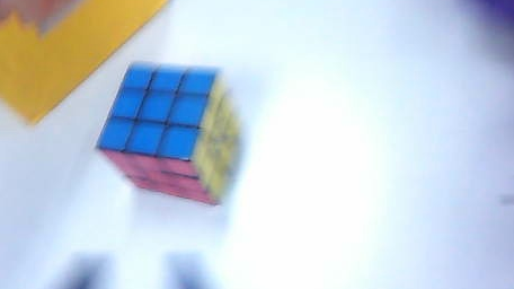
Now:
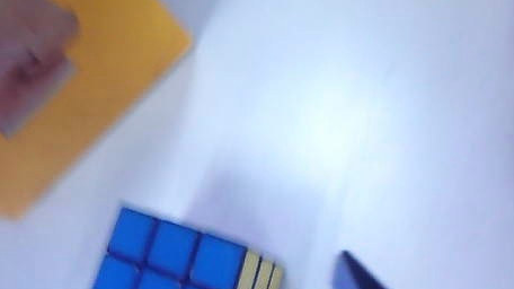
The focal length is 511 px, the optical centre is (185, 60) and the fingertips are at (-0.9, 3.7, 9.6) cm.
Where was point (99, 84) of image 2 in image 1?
[103, 15]
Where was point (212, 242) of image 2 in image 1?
[194, 71]
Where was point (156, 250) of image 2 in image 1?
[156, 80]
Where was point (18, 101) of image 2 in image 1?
[52, 7]
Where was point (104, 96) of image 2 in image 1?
[105, 27]
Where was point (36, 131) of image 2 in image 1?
[59, 39]
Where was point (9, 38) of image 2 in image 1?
out of view
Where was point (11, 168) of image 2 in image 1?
[37, 69]
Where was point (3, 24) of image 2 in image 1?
out of view
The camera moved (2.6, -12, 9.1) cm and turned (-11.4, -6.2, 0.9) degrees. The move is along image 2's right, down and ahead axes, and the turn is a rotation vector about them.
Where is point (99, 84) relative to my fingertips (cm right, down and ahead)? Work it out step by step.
Match in image 1: (103, 15)
Lens distortion: small
Without the rotation = (103, 15) rotated by (11.4, 6.2, -0.9) degrees = (156, -89)
Parallax in y = -89 - 84 = -173 px
Pixels from centre = -89 - 60 = -149 px
Depth = (focal length * move down - pixels from centre * move ahead) / parallax = (511 * (-12) - (-149) * 9.1) / (-173) = (-6132 - (-1355.9)) / (-173) = -4776.1 / (-173) = 27.6 cm
Right of the camera = (x - centre x) * depth / focal length = (99 - 185) * 27.6 / 511 = -4.6 cm
Down from the camera = (y - centre y) * depth / focal length = (84 - 60) * 27.6 / 511 = 1.3 cm
Offset = (right, down, depth) - fingertips = (-4.6, 1.3, 27.6) - (-0.9, 3.7, 9.6) = (-3.7, -2.4, 18.0) cm
Would the fingertips close on that exact spot? no
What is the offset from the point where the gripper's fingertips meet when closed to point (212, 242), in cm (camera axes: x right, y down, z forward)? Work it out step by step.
Match in image 1: (194, 71)
Lens distortion: small
Without the rotation = (194, 71) rotated by (11.4, 6.2, -0.9) degrees = (250, -33)
Parallax in y = -33 - 242 = -275 px
Pixels from centre = -33 - 60 = -93 px
Depth = (focal length * move down - pixels from centre * move ahead) / parallax = (511 * (-12) - (-93) * 9.1) / (-275) = (-6132 - (-846.3)) / (-275) = -5285.7 / (-275) = 19.2 cm
Right of the camera = (x - centre x) * depth / focal length = (212 - 185) * 19.2 / 511 = 1.0 cm
Down from the camera = (y - centre y) * depth / focal length = (242 - 60) * 19.2 / 511 = 6.8 cm
Offset = (right, down, depth) - fingertips = (1.0, 6.8, 19.2) - (-0.9, 3.7, 9.6) = (1.9, 3.1, 9.6) cm
Would the fingertips close on that exact spot? no
